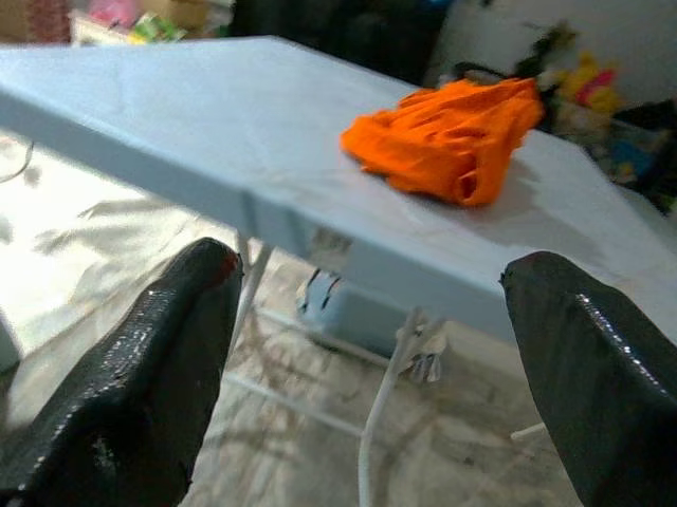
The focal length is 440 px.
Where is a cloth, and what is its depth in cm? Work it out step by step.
Pixel: (445, 145)
Edge pixels: (343, 145), (519, 141)
Size in pixels = sqrt((519 - 343)**2 + (145 - 141)**2) = 176 px
True size ~ 16.8 cm
Distance = focal length * true size / size in pixels = 440 * 16.8 / 176 = 42.0 cm
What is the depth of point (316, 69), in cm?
80.7
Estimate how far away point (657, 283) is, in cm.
39.8
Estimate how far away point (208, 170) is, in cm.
32.1
